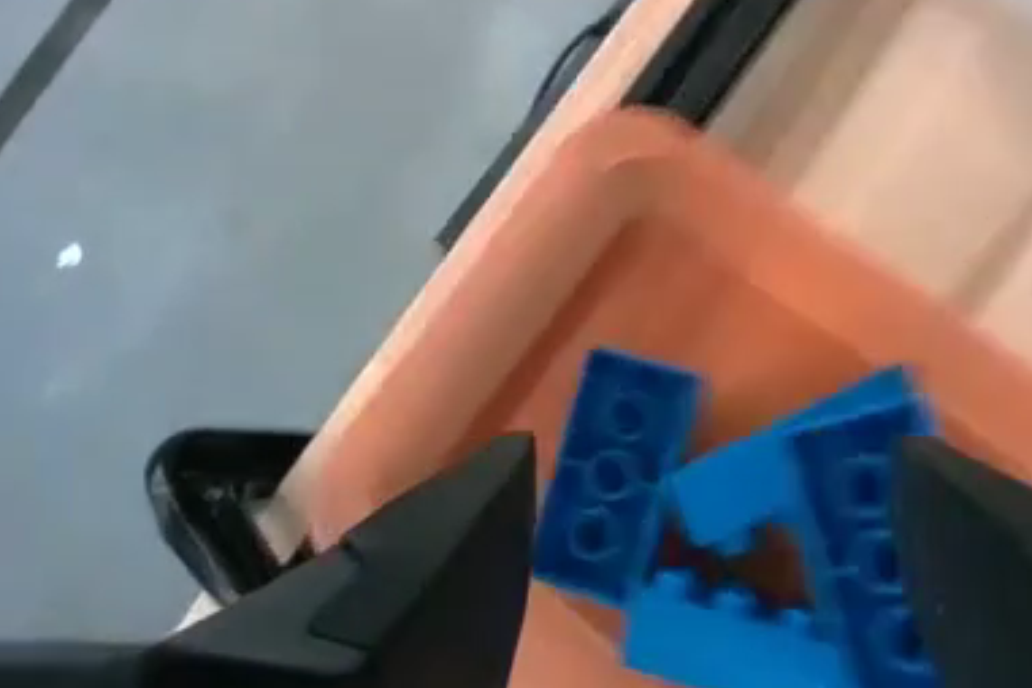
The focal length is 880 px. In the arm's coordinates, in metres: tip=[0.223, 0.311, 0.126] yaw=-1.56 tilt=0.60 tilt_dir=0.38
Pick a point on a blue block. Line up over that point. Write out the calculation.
Blue block: at (632, 413)
Where the gripper would land: (792, 491)
Offset right in the picture ≈ -0.042 m
Offset up in the picture ≈ 0.020 m
Picture right, in the arm's axes = (cos(yaw), sin(yaw)) = (cos(-1.56), sin(-1.56)) = (0.011, -1.000)
Picture up, in the arm's axes = (-sin(yaw), cos(yaw)) = (1.000, 0.011)
Move = offset right * picture right + offset up * picture up = -0.042 * (0.011, -1.000) + 0.020 * (1.000, 0.011) = (0.020, 0.042) m
Goal = tip + move = (0.223, 0.311) + (0.020, 0.042) = (0.243, 0.353) m
Distance to move = sqrt(0.020^2 + 0.042^2) = 0.047 m
Lined up already (within 0.02 m)? 0.047 >= 0.02, so no
